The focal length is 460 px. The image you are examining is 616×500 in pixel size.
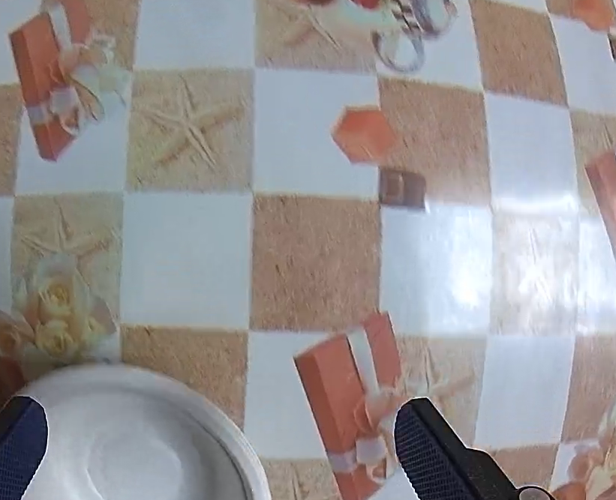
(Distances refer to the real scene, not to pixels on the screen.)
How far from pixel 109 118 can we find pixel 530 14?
256 mm

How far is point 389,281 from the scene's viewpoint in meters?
0.226

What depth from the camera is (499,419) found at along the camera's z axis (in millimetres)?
231

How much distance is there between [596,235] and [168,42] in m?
0.261

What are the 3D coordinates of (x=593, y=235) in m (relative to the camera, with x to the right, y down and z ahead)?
(0.171, -0.010, 0.239)

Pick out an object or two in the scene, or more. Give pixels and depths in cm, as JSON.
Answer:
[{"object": "white plate", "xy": [148, 483], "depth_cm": 20.1}]

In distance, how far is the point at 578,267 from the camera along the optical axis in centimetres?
23.7

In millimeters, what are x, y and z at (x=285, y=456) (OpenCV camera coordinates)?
(-8, 103, 218)

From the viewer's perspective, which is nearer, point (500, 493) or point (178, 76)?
point (500, 493)

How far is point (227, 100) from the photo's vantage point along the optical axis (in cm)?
22.1

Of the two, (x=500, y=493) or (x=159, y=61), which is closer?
(x=500, y=493)

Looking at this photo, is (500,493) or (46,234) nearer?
(500,493)

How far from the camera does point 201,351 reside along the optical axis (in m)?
0.215

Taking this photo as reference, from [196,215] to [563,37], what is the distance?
252 millimetres

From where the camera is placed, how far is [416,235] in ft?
0.749

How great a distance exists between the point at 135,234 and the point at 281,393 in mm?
105

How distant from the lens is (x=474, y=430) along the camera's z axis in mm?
229

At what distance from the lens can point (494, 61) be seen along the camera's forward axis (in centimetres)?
23.7
